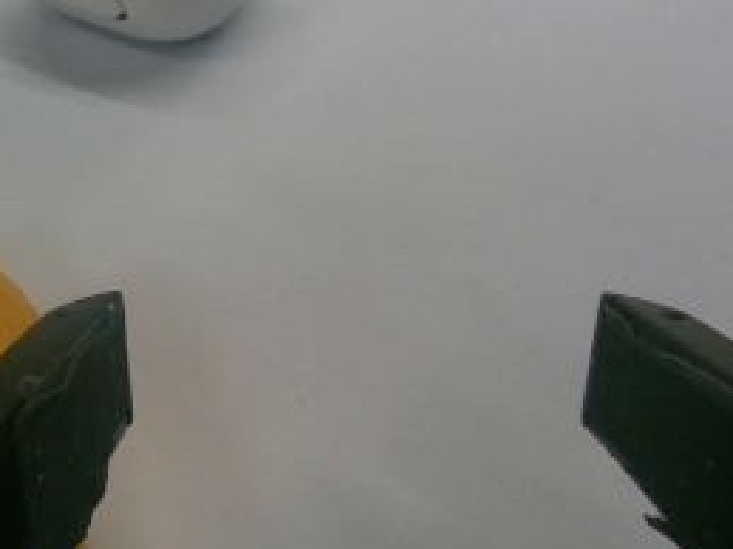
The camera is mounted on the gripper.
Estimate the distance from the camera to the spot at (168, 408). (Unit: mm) Looking through the camera, the spot at (168, 408) is about 174 millimetres away.
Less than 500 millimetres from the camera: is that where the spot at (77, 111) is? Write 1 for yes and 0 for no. 1
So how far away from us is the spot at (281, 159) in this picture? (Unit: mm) The range from the camera to the spot at (281, 159) is 231 millimetres.
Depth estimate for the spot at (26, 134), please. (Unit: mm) The spot at (26, 134) has a depth from the camera of 243 millimetres.
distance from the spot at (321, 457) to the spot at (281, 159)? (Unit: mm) The estimated distance from the spot at (281, 159) to the spot at (321, 457) is 115 millimetres.
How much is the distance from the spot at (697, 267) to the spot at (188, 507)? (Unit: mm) The spot at (697, 267) and the spot at (188, 507) sit about 169 millimetres from each other.
